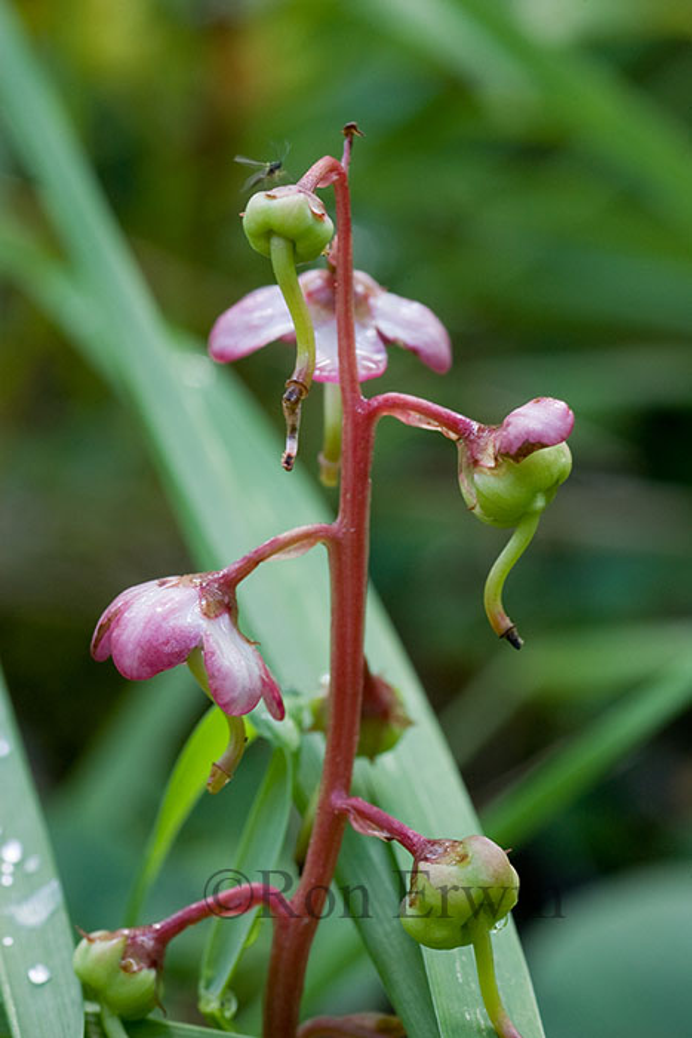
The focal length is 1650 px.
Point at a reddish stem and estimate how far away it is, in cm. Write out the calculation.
Pixel: (341, 650)
Edges: (294, 1035), (341, 169)
Span in the image = sqrt((341 - 294)^2 + (1035 - 169)^2) = 867 px
True span: about 4.7 cm
Distance = focal length * true span / span in the image = 1650 * 4.7 / 867 = 8.9 cm
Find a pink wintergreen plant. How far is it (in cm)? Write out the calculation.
Pixel: (239, 672)
Edges: (328, 1028), (350, 123)
Span in the image = sqrt((350 - 328)^2 + (1028 - 123)^2) = 905 px
True span: about 4.7 cm
Distance = focal length * true span / span in the image = 1650 * 4.7 / 905 = 8.6 cm
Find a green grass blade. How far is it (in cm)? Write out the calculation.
Pixel: (251, 868)
Edges: (206, 1013), (286, 755)
Span in the image = sqrt((286 - 206)^2 + (1013 - 755)^2) = 270 px
True span: about 1.6 cm
Distance = focal length * true span / span in the image = 1650 * 1.6 / 270 = 9.8 cm
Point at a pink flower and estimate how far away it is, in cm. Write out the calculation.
Pixel: (319, 297)
Edges: (218, 321), (446, 332)
Span in the image = sqrt((446 - 218)^2 + (332 - 321)^2) = 228 px
True span: about 1.3 cm
Distance = focal length * true span / span in the image = 1650 * 1.3 / 228 = 9.4 cm
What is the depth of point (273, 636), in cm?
11.4
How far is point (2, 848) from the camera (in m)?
0.100
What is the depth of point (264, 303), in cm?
9.6
